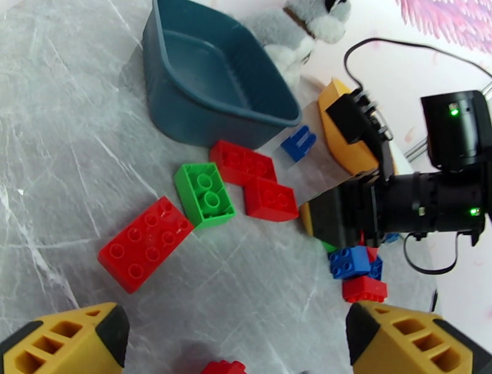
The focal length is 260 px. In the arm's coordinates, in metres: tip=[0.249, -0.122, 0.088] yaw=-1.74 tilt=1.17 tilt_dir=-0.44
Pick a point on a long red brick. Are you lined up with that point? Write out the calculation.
Long red brick: pixel (144, 242)
Spot straight below the gripper: (170, 328)
Gap right in the image ≈ -0.029 m
Gap up in the image ≈ 0.051 m
Image right, in the arm's axes = (cos(yaw), sin(yaw)) = (cos(-1.74), sin(-1.74)) = (-0.168, -0.986)
Image up, in the arm's axes = (-sin(yaw), cos(yaw)) = (0.986, -0.168)
Move = gap right * image right + gap up * image up = -0.029 * (-0.168, -0.986) + 0.051 * (0.986, -0.168) = (0.055, 0.020) m
Goal = tip + move = (0.249, -0.122) + (0.055, 0.020) = (0.304, -0.102) m
Distance to move = sqrt(0.055^2 + 0.020^2) = 0.059 m
Lined up (within 0.02 m)? 0.059 >= 0.02, so no
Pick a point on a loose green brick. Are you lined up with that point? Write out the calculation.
Loose green brick: pixel (204, 193)
Spot straight below the gripper: (170, 328)
Gap right in the image ≈ 0.010 m
Gap up in the image ≈ 0.103 m
Image right, in the arm's axes = (cos(yaw), sin(yaw)) = (cos(-1.74), sin(-1.74)) = (-0.168, -0.986)
Image up, in the arm's axes = (-sin(yaw), cos(yaw)) = (0.986, -0.168)
Move = gap right * image right + gap up * image up = 0.010 * (-0.168, -0.986) + 0.103 * (0.986, -0.168) = (0.100, -0.027) m
Goal = tip + move = (0.249, -0.122) + (0.100, -0.027) = (0.349, -0.149) m
Distance to move = sqrt(0.100^2 + (-0.027)^2) = 0.104 m
Lined up (within 0.02 m)? 0.104 >= 0.02, so no
